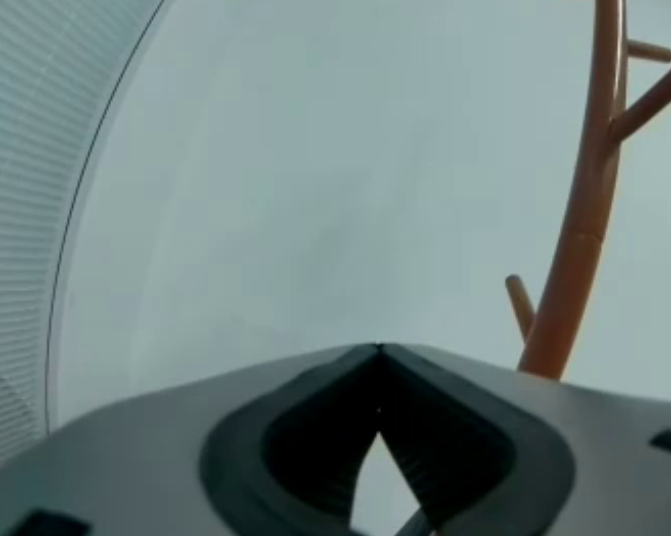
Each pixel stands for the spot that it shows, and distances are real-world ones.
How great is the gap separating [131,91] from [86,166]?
174 millimetres

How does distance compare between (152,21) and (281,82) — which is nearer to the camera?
(152,21)

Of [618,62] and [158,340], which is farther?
[158,340]

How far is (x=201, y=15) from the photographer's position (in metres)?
0.548

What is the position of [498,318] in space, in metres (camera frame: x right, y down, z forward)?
(0.382, 0.133, 0.688)

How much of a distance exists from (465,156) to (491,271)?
0.919 feet

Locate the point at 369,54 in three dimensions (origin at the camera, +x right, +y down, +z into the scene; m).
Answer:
(0.074, -0.528, 0.642)

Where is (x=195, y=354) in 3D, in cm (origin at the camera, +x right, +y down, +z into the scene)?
(-37.5, 24.1, 82.3)

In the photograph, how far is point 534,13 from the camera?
0.542 metres

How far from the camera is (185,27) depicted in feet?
1.738

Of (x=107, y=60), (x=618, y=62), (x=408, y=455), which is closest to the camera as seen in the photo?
(x=408, y=455)

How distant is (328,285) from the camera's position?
739 millimetres

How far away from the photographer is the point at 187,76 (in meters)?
0.619

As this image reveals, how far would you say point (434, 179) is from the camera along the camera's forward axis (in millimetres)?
665

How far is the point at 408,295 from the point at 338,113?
0.468 metres

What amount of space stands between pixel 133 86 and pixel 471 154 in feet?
2.482

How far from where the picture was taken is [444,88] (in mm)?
626

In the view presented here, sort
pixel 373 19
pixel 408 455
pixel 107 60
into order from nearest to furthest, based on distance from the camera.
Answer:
pixel 408 455, pixel 107 60, pixel 373 19

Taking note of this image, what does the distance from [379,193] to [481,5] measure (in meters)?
0.598

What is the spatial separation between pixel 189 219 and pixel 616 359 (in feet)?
3.831

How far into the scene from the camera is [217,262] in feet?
2.554

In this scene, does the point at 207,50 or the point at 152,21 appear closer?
the point at 152,21

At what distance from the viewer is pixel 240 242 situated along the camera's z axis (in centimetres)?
76.2
